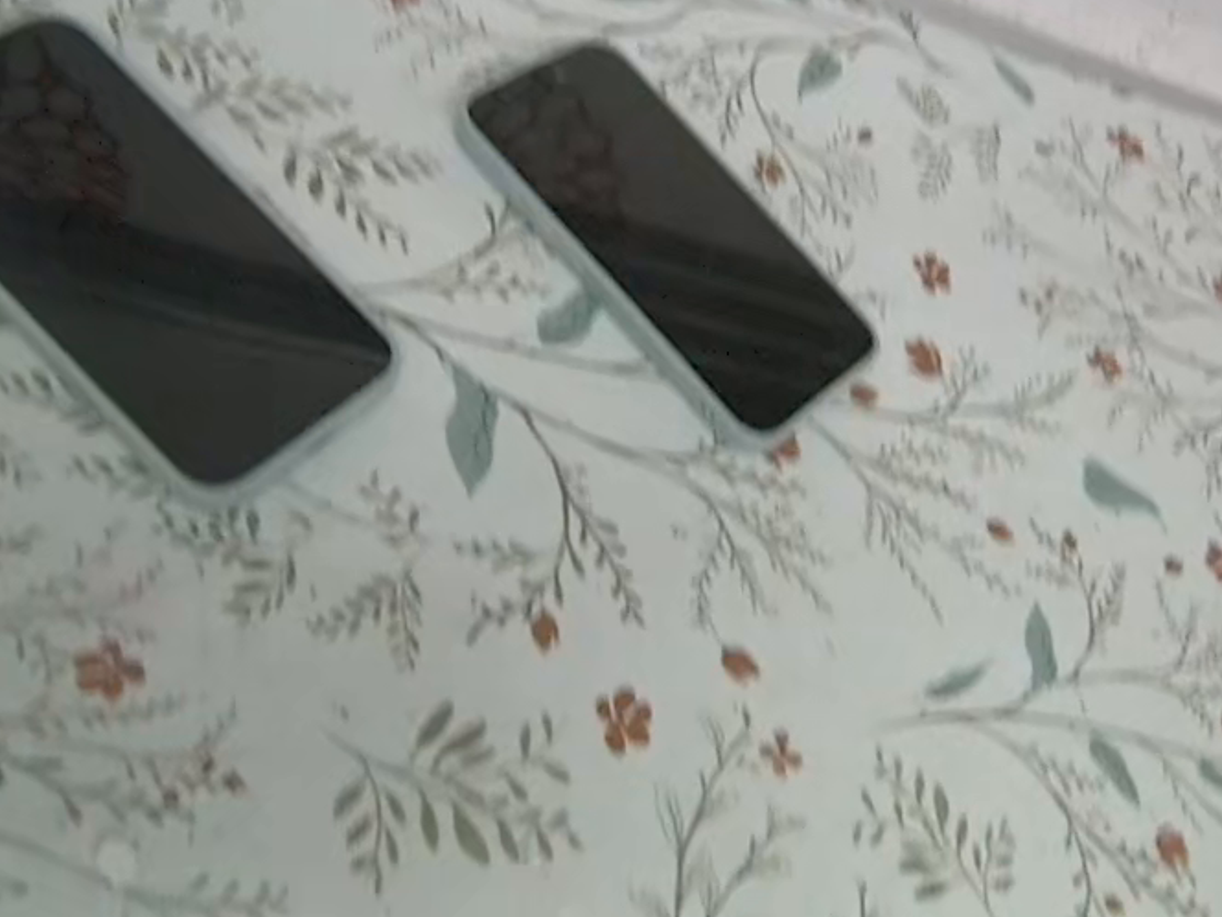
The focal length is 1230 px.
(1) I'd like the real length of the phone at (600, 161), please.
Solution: Roughly 14.3 cm
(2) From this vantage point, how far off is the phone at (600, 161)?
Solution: Roughly 41.2 cm
